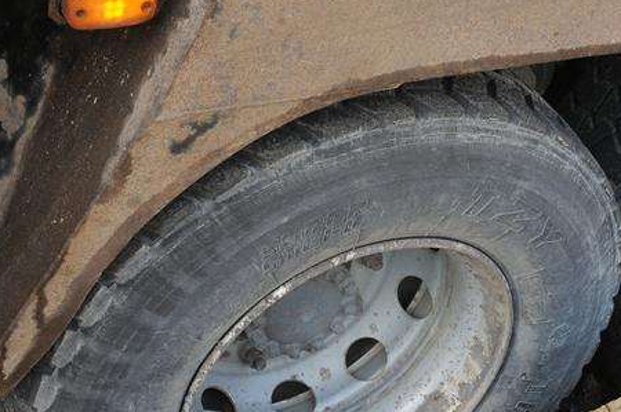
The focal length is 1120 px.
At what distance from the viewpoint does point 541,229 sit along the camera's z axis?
2.09 metres

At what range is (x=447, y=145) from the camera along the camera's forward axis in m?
1.88

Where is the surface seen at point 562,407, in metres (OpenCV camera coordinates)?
(0.71, 0.57, 3.10)

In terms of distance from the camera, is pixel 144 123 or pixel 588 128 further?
pixel 588 128

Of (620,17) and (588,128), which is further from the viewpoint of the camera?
(588,128)

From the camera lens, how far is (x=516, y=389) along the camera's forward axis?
2.36 metres

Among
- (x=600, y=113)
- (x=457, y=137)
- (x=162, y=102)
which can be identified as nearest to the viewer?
(x=162, y=102)

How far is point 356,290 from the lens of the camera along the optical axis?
2.32 meters

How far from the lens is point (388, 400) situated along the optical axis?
241 cm

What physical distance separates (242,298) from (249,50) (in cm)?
54

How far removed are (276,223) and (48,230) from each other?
1.15 feet

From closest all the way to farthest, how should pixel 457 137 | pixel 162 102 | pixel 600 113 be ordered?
1. pixel 162 102
2. pixel 457 137
3. pixel 600 113

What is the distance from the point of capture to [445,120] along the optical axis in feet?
6.10

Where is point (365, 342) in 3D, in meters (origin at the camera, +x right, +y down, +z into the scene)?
(0.12, 0.30, 2.42)

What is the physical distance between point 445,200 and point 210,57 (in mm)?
601

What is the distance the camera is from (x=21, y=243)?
1794 mm

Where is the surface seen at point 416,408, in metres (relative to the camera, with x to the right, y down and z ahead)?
(0.23, 0.44, 2.41)

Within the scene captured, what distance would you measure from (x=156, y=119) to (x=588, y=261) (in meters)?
1.03

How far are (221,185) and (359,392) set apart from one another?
31.9 inches

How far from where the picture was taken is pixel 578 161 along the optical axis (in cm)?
208

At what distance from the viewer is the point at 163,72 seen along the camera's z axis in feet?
4.99

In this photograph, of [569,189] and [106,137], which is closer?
[106,137]

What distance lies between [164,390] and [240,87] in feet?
2.23
